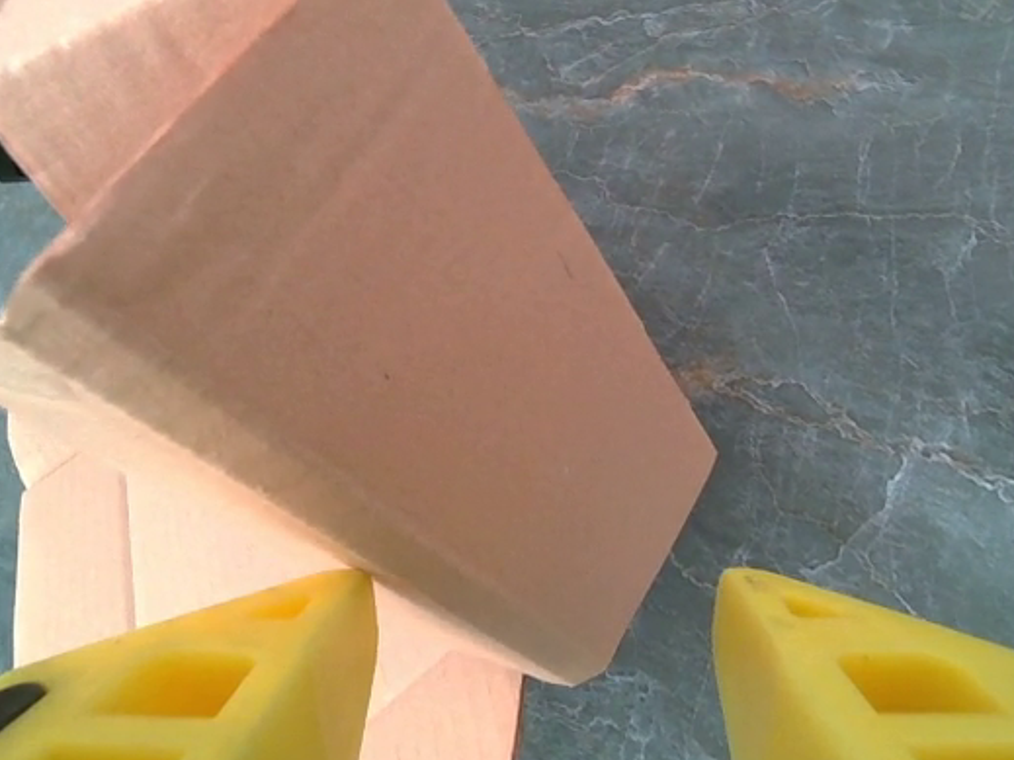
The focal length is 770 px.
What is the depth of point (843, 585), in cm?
18.9
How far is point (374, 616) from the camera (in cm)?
9.3
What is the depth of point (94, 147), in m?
0.067
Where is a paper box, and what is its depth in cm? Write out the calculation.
Position in the image: (342, 307)
Edge pixels: (225, 472), (453, 16)
Size in the image = √((453 - 225)² + (472 - 16)²) = 510 px
True size ≈ 5.0 cm
Distance from the camera = focal length × true size / size in the image = 770 × 5.0 / 510 = 7.5 cm
